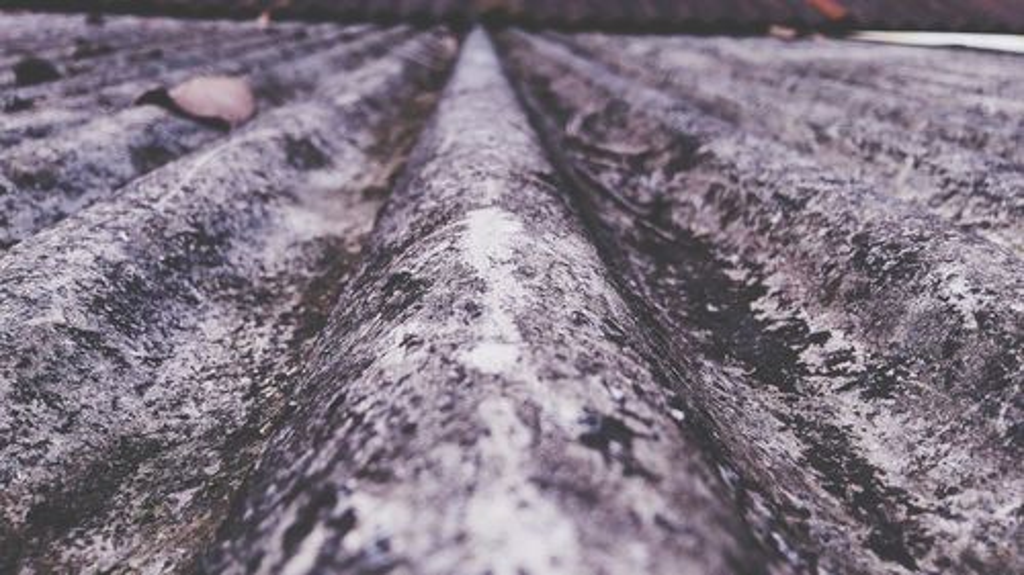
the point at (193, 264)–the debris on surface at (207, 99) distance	27.6 centimetres
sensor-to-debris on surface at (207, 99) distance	69.3 centimetres
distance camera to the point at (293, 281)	49.8 centimetres
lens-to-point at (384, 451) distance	30.2 centimetres
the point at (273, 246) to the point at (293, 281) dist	3.6 centimetres
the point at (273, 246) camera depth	51.9 centimetres
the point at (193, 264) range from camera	46.8 centimetres
